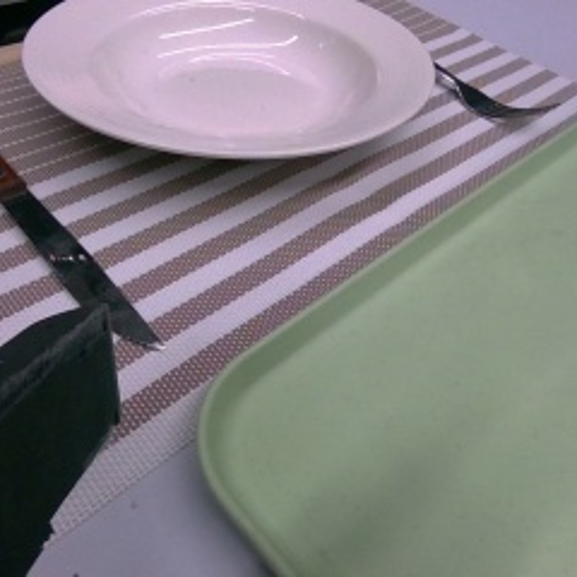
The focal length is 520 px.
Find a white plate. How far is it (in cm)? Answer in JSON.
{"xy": [224, 78], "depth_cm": 30.3}
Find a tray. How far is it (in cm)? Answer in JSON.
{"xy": [419, 450], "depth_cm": 16.6}
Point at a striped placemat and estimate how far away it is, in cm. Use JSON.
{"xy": [224, 239], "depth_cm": 22.6}
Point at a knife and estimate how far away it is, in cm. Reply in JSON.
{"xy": [82, 277], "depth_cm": 20.2}
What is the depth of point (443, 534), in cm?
14.9
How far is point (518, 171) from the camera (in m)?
0.26
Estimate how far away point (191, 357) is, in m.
0.18
